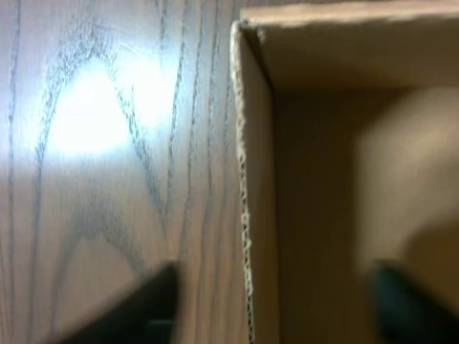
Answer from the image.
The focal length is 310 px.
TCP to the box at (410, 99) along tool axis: 0.086 m
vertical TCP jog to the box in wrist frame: Up: 0.039 m
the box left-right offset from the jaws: Right: 0.068 m
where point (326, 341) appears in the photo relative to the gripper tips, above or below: Below
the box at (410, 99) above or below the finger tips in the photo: Above
